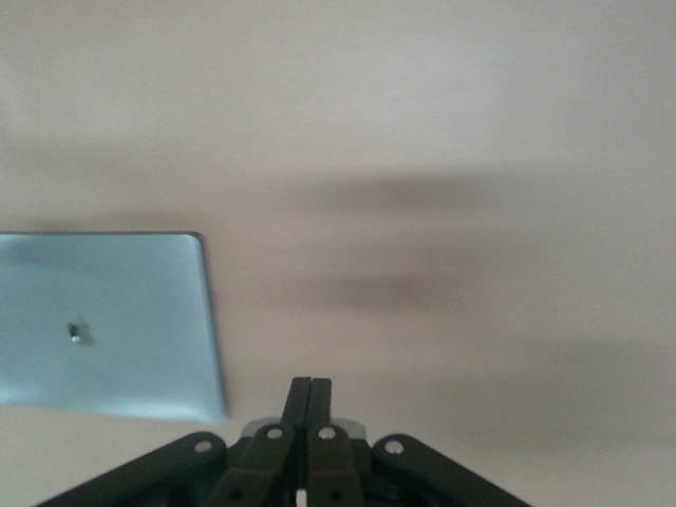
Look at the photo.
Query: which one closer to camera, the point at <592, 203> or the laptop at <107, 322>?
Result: The point at <592, 203> is closest.
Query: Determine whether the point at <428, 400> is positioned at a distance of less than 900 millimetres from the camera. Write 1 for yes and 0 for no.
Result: 1
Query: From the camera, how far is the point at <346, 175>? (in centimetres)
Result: I'd say 35.0 centimetres.
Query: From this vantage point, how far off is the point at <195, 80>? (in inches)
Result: It's roughly 13.7 inches from the lens.
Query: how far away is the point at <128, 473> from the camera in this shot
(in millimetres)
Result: Roughly 98 millimetres.
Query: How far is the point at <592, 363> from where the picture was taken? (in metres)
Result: I'd say 0.359 metres.
